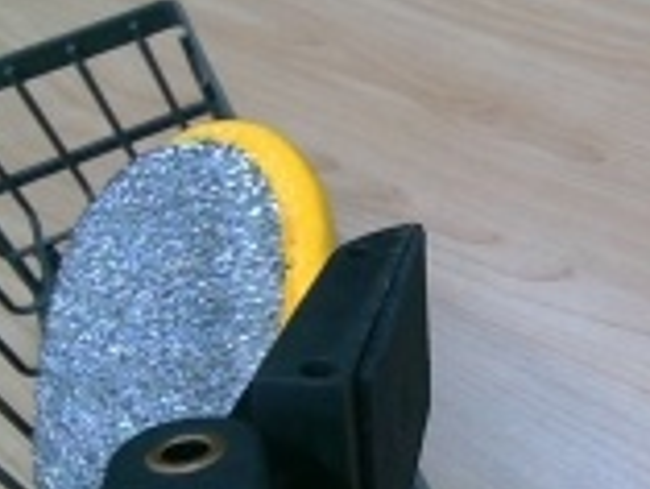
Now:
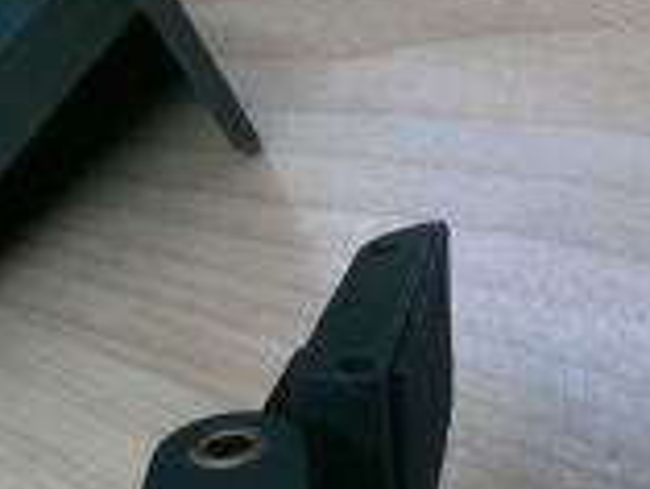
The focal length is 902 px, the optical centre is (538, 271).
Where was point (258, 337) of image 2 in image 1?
out of view
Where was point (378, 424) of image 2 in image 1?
on the gripper
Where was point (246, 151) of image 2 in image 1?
out of view
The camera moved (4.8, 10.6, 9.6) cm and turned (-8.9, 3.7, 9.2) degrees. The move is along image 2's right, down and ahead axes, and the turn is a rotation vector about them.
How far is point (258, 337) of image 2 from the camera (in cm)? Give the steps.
In image 1: out of view, so can't triangulate
Depth by eye ≈ 13.3 cm
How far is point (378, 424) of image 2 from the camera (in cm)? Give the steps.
In image 1: it moves with the camera, so can't triangulate
Depth by eye ≈ 7.4 cm
